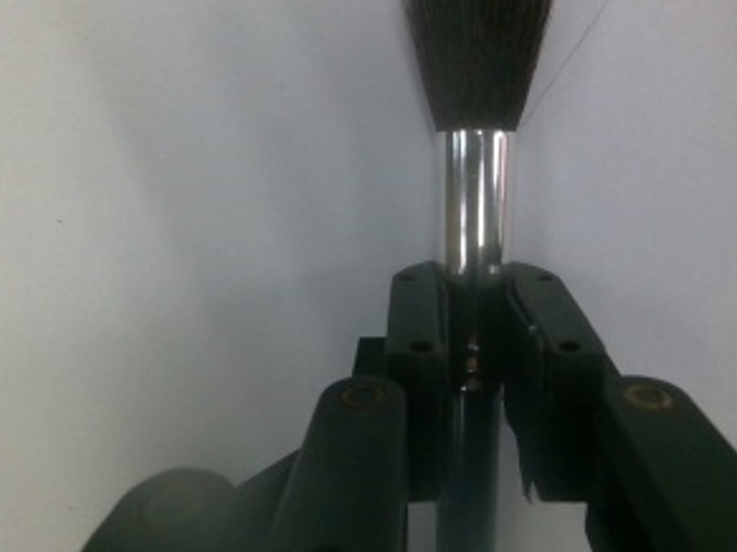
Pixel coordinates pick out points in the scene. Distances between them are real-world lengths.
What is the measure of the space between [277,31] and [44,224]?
60mm

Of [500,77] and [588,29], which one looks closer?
[500,77]

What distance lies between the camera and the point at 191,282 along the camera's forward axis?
0.373 ft

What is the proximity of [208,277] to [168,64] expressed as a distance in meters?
0.041

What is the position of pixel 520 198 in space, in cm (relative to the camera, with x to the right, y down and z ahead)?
(2.9, -1.5, 10.1)

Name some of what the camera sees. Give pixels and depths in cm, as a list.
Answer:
- makeup brush [474, 125]: 7.6 cm

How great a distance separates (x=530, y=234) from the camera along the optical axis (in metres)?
0.102

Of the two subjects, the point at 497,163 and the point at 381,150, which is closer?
the point at 497,163

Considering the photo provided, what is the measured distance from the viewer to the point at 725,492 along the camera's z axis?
0.159 ft

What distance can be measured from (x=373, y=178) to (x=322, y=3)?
32mm

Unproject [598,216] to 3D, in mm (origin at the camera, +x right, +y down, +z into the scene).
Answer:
(43, -11, 100)

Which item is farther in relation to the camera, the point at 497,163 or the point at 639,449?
the point at 497,163

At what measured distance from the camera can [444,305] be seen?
0.263 feet

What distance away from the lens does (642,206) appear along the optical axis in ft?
0.322

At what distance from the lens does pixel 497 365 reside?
0.085m

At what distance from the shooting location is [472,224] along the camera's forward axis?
0.082 metres

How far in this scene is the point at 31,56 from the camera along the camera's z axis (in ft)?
0.360
